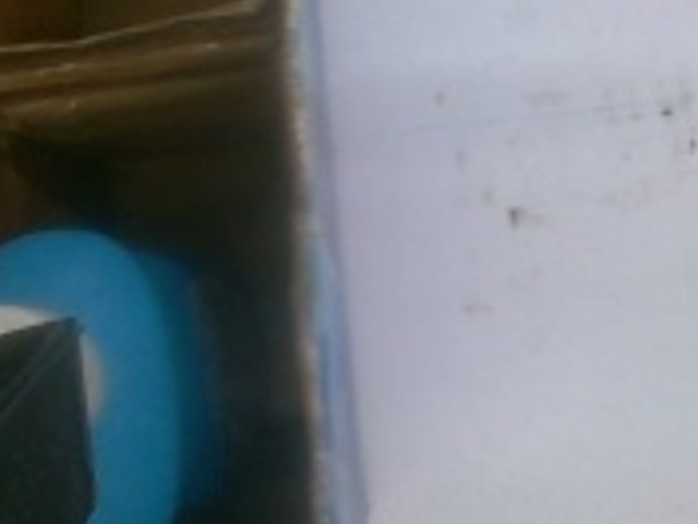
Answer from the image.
Input: Measured from the camera, is point column 465, row 363 farther than point column 247, row 33?
(A) Yes
(B) No
Output: A
Input: Tell me how far into the scene point column 45, row 180 sits, measured from the camera.
(A) 6.2 inches
(B) 11.4 inches
(C) 21.0 inches
Output: B
Input: What is the direct line distance between point column 45, row 180 and point column 465, row 363?
(A) 14.2 inches
(B) 7.1 inches
(C) 20.1 inches
(D) 10.0 inches
Output: B
Input: What depth does the camera see point column 390, row 101 at?
(A) 14.3 inches
(B) 22.8 inches
(C) 36.3 inches
(D) 57.9 inches
Output: A
Input: Where along the depth axis is point column 196, row 37, counting from the camera?
(A) 8.2 inches
(B) 4.0 inches
Output: A
